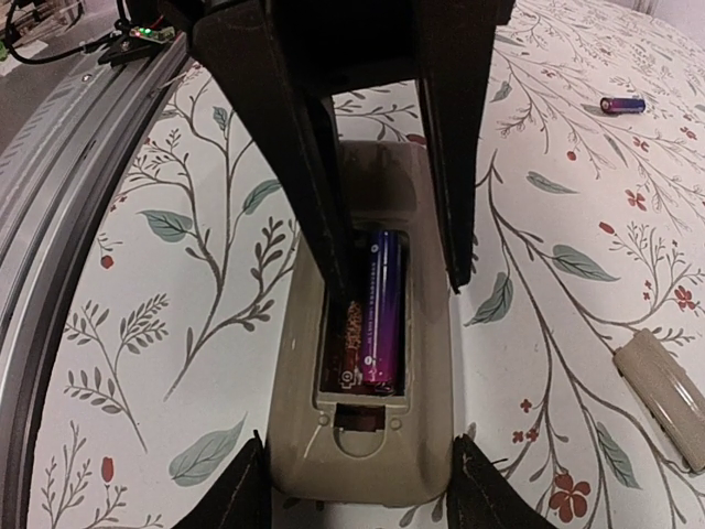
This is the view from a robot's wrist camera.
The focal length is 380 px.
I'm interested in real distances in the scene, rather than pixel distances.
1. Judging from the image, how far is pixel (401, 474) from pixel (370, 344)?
Approx. 3.4 cm
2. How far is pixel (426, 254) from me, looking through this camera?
Approx. 11.5 cm
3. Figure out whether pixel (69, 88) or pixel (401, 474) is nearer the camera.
Pixel (401, 474)
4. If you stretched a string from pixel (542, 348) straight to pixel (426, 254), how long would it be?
Approx. 5.2 cm
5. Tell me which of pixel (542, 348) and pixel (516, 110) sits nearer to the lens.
Pixel (542, 348)
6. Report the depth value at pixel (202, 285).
Approx. 13.3 cm
